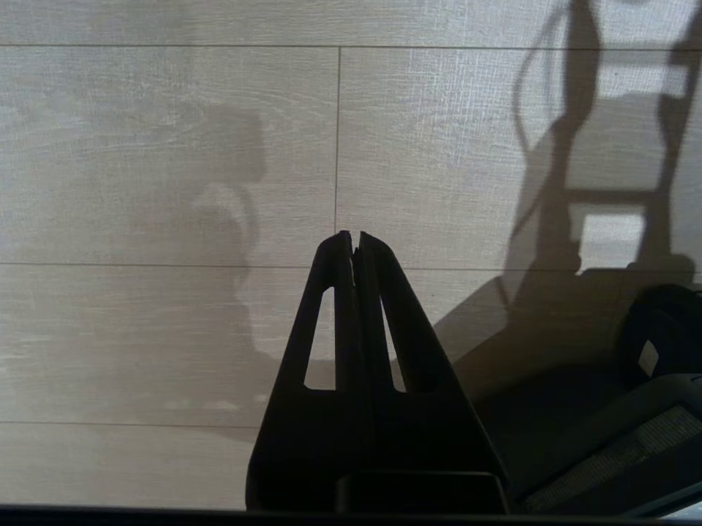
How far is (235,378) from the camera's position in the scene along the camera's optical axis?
0.51 m

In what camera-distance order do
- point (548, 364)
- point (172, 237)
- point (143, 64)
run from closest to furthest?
point (143, 64)
point (172, 237)
point (548, 364)

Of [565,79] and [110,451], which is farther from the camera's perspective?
[110,451]

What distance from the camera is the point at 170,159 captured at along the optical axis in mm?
416

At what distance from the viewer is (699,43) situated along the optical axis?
40.9 cm

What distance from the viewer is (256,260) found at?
1.501 ft

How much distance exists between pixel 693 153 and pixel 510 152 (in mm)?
162

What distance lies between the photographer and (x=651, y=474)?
0.925ft

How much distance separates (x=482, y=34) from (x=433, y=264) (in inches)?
7.98

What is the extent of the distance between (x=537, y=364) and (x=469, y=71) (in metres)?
0.31

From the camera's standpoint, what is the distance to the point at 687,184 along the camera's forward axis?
0.45 meters

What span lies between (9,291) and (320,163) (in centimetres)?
34.4

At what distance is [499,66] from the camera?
406mm

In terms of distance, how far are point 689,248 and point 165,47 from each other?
1.686 ft

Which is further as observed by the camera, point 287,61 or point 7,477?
point 7,477

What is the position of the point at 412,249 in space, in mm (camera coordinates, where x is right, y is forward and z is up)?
(58, 463, 13)

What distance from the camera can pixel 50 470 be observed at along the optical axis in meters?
0.54

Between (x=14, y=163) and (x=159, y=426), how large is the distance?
316 mm

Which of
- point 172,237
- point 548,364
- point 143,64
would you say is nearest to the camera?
point 143,64

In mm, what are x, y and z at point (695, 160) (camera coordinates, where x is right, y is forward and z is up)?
(306, 446, 91)

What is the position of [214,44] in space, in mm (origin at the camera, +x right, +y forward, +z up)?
(-112, 384, 180)

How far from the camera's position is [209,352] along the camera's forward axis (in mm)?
493

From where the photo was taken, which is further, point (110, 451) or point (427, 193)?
point (110, 451)
